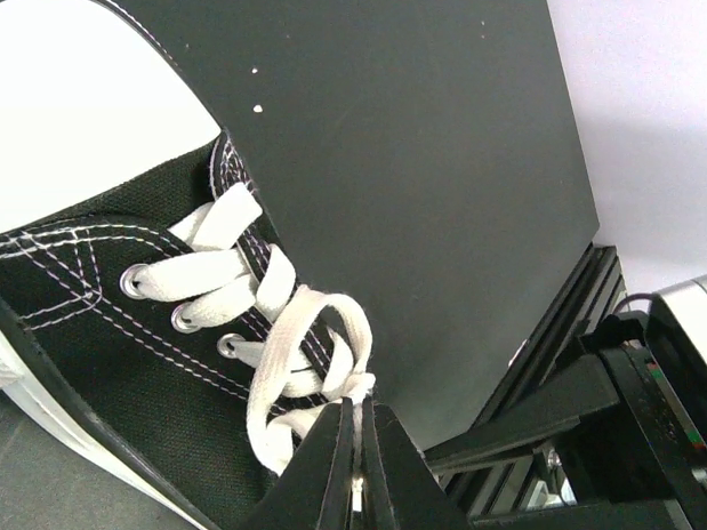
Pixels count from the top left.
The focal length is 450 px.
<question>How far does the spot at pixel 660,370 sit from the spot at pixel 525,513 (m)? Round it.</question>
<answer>About 0.07 m.</answer>
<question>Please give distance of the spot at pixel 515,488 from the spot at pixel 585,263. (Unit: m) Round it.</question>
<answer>About 0.33 m.</answer>
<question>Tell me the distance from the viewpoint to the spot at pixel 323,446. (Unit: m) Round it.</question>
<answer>About 0.07 m.</answer>
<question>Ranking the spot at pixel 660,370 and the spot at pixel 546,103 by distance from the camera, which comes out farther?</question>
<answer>The spot at pixel 546,103.</answer>
